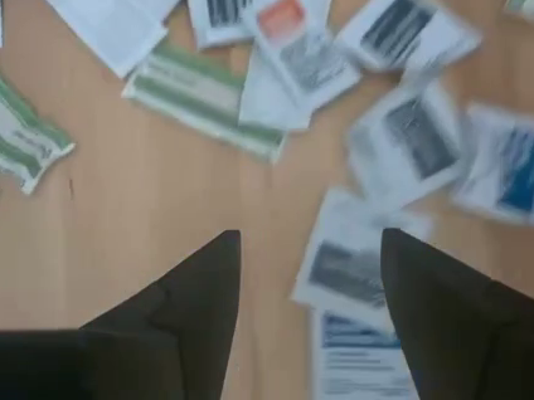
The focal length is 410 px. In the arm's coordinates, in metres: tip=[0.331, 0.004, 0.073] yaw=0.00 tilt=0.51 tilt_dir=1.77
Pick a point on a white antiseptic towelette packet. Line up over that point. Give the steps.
White antiseptic towelette packet: pixel (339, 284)
Where the gripper would land: (318, 239)
Offset right in the picture ~ 0.010 m
Offset up in the picture ~ -0.021 m
Picture right, in the arm's axes = (cos(yaw), sin(yaw)) = (cos(0.00), sin(0.00)) = (1.000, 0.000)
Picture up, in the arm's axes = (-sin(yaw), cos(yaw)) = (0.000, 1.000)
Move = offset right * picture right + offset up * picture up = 0.010 * (1.000, 0.000) + (-0.021) * (0.000, 1.000) = (0.010, -0.021) m
Target = tip + move = (0.331, 0.004) + (0.010, -0.021) = (0.341, -0.017) m
Length of the move = sqrt(0.010**2 + (-0.021)**2) = 0.023 m
Lined up before the move (within 0.02 m)? 0.023 >= 0.02, so no
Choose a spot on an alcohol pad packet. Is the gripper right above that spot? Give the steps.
Alcohol pad packet: pixel (15, 140)
Where the gripper would land: (318, 239)
Offset right in the picture ~ -0.153 m
Offset up in the picture ~ 0.049 m
Picture right, in the arm's axes = (cos(yaw), sin(yaw)) = (cos(0.00), sin(0.00)) = (1.000, 0.000)
Picture up, in the arm's axes = (-sin(yaw), cos(yaw)) = (0.000, 1.000)
Move = offset right * picture right + offset up * picture up = -0.153 * (1.000, 0.000) + 0.049 * (0.000, 1.000) = (-0.153, 0.049) m
Target = tip + move = (0.331, 0.004) + (-0.153, 0.049) = (0.178, 0.053) m
Length of the move = sqrt((-0.153)**2 + 0.049**2) = 0.161 m
Lined up (within 0.02 m)? 0.161 >= 0.02, so no
